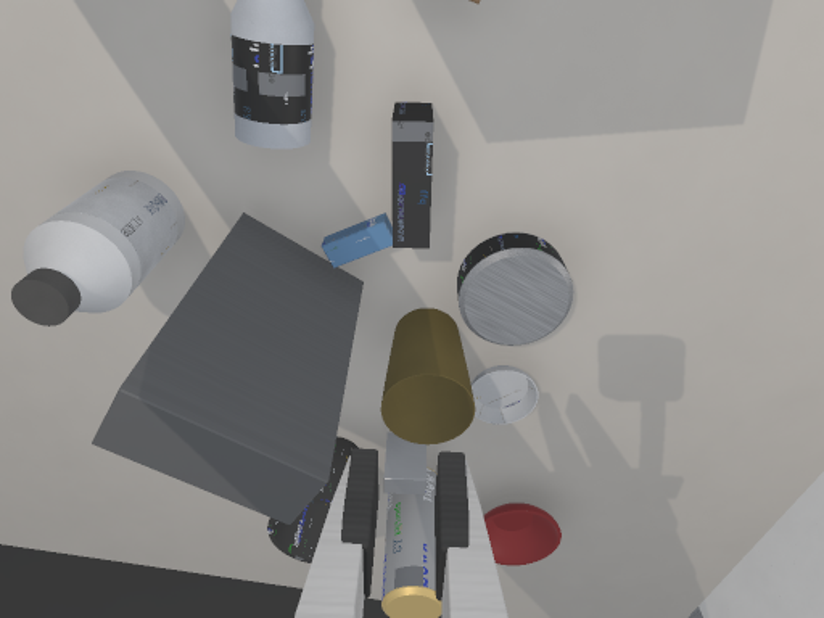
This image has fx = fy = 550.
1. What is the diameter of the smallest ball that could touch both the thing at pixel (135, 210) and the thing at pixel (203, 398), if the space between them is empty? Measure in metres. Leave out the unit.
0.031
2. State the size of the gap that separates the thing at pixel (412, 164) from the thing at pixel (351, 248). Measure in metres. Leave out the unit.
0.005
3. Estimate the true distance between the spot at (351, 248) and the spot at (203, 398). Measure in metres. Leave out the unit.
0.176
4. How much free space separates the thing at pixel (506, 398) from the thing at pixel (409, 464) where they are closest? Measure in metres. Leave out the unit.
0.058
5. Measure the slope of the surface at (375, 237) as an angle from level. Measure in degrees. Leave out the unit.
1
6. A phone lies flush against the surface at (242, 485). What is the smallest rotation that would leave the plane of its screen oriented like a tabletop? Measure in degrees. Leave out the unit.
0
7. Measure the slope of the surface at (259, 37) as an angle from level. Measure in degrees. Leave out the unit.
5
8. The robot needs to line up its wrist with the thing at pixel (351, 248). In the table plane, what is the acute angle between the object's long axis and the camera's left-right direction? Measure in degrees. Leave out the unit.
23
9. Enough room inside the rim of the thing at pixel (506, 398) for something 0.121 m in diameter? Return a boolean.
false
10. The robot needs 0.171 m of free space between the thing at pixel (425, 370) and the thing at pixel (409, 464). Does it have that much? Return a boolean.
false
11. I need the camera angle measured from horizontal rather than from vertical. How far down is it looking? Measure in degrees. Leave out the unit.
58
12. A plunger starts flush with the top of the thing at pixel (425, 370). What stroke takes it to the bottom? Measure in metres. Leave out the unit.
0.091
